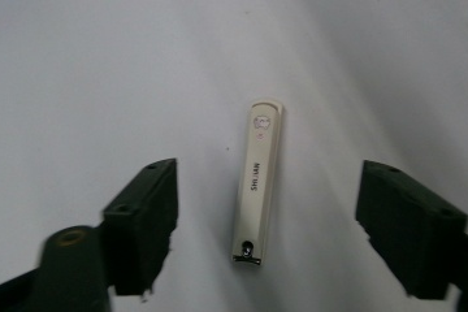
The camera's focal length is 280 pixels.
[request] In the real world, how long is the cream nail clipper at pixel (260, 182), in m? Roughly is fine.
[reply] 0.07 m
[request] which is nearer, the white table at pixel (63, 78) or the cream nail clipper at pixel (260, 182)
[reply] The cream nail clipper
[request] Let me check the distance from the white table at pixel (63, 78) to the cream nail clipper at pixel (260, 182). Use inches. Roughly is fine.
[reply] 5 in
